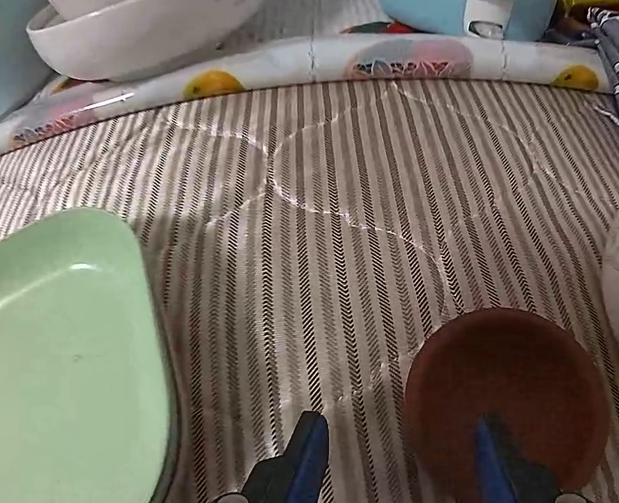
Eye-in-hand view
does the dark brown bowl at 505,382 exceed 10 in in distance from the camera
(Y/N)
N.

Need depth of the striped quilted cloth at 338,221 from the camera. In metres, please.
0.199 m.

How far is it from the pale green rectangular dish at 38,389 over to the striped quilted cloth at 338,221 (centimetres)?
15.7 cm.

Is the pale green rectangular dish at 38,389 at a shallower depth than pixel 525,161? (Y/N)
Y.

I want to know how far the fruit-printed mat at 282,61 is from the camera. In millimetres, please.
247 mm.

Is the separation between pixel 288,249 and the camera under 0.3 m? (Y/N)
Y.

